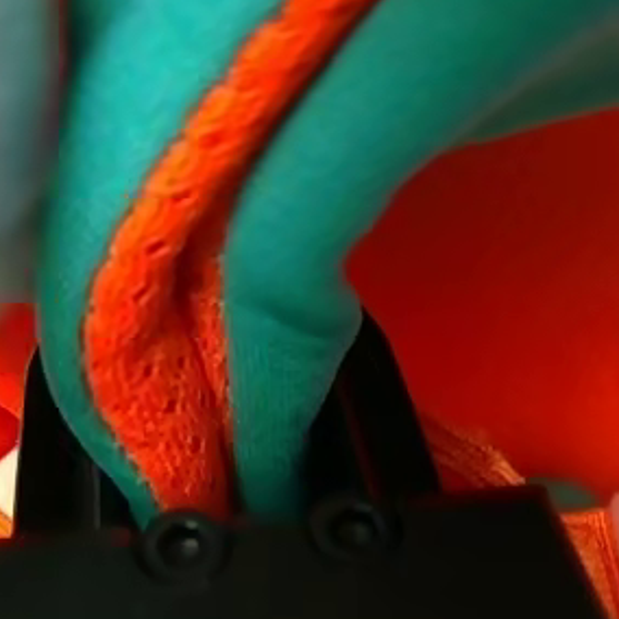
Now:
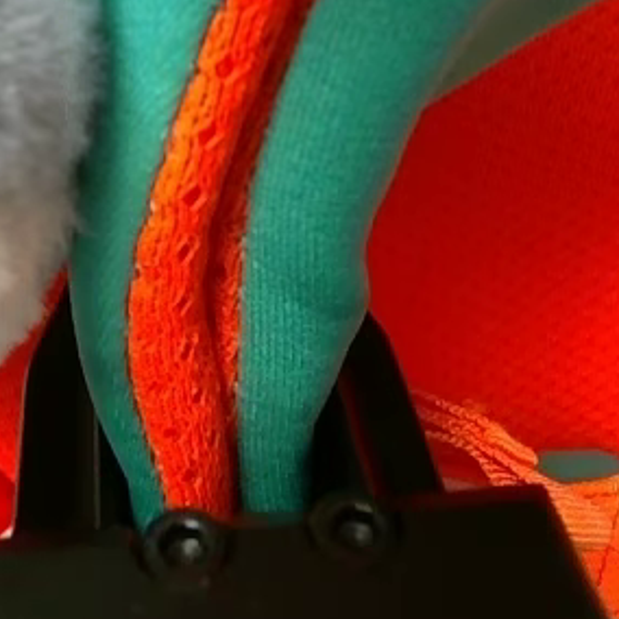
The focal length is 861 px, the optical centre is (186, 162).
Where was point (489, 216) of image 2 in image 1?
[513, 279]
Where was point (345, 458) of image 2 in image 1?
on the gripper
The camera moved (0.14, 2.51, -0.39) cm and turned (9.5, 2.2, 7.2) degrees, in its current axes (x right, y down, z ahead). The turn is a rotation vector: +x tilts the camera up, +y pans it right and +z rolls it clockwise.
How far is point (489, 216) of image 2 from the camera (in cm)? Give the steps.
In image 1: (513, 279)
Lens distortion: small
Without the rotation = (513, 279) rotated by (-9.5, -2.2, -7.2) degrees = (507, 385)
Shift in y = 385 − 216 = 169 px
Pixels from centre = 385 − 162 = 223 px
Depth = (focal length × move down − pixels from centre × move ahead) / shift = (861 × 2.51 − 223 × (-0.39)) / 169 = (2161.11 − (-86.97)) / 169 = 2248.08 / 169 = 13.3 cm
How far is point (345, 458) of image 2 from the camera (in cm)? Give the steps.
In image 1: it moves with the camera, so can't triangulate
Depth by eye ≈ 8.2 cm
